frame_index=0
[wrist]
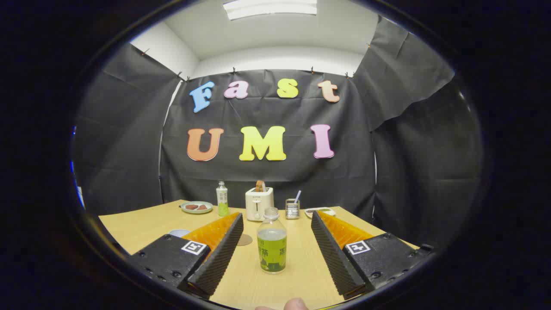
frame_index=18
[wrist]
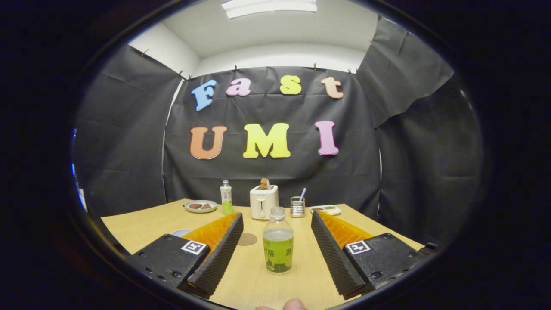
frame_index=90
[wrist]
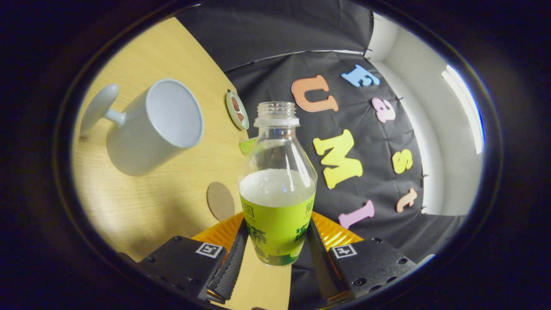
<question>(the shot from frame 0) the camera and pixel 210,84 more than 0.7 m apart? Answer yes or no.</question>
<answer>Yes</answer>
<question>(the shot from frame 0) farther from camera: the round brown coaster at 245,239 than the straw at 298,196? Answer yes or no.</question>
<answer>No</answer>
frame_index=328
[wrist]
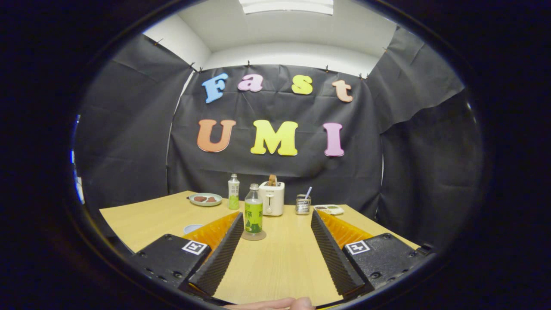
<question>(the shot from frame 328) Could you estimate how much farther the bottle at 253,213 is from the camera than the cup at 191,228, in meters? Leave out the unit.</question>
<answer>0.137</answer>
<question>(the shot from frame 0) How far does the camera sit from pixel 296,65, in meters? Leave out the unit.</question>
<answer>1.137</answer>
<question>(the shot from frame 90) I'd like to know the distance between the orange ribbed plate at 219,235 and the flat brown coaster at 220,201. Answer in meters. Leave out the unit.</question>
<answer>0.208</answer>
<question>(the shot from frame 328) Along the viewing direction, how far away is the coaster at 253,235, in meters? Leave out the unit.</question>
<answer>0.392</answer>
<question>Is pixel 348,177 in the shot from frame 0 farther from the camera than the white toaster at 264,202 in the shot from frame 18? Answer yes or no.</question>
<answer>Yes</answer>
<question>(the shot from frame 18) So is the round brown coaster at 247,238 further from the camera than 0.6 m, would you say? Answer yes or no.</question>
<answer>No</answer>
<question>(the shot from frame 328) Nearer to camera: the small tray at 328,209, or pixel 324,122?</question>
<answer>small tray at 328,209</answer>
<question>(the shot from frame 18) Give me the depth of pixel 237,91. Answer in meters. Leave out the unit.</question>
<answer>1.025</answer>
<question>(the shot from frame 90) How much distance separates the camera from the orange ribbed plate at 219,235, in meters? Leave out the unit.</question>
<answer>0.086</answer>
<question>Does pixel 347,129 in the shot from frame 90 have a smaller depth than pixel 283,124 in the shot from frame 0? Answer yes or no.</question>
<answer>Yes</answer>
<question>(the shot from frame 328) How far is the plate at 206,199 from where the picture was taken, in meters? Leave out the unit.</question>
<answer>0.703</answer>
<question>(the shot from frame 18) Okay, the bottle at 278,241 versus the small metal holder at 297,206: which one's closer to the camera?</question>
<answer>bottle</answer>
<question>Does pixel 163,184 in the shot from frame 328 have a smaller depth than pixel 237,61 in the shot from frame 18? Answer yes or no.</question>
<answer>Yes</answer>
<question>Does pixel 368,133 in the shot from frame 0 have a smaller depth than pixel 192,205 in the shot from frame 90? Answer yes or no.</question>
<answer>No</answer>
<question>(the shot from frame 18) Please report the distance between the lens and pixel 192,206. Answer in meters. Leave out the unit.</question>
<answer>0.619</answer>
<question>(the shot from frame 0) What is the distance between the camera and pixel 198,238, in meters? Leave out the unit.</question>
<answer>0.073</answer>
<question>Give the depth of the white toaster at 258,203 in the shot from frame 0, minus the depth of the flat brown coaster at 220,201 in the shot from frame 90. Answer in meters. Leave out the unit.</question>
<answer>0.326</answer>
